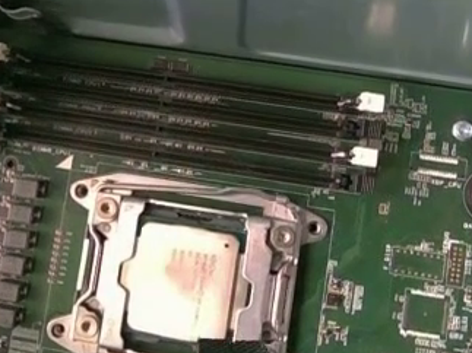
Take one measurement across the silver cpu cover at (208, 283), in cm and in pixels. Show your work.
Physical size ~ 8.3 cm
Opposite edges: (80, 267), (292, 295)
Size in pixels = sqrt((292 - 80)**2 + (295 - 267)**2) = 214 px
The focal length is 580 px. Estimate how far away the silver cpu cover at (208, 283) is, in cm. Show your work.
Depth = focal length * physical size / size in pixels = 580 * 8.3 / 214 = 22.5 cm
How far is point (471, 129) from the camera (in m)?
0.22
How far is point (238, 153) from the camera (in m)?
0.23
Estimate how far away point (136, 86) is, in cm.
23.8
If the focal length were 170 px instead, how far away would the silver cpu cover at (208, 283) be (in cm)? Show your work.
Depth = focal length * physical size / size in pixels = 170 * 8.3 / 214 = 6.6 cm
